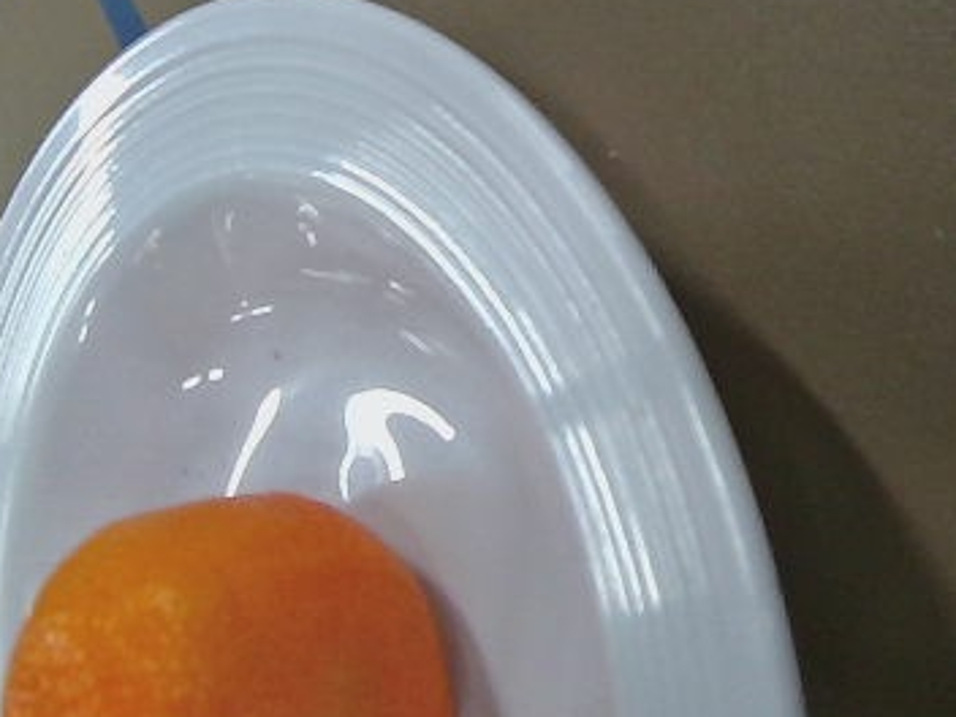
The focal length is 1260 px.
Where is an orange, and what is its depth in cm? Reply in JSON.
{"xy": [226, 674], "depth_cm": 16.2}
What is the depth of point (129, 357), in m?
0.236
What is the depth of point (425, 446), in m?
0.201
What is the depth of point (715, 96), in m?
0.184
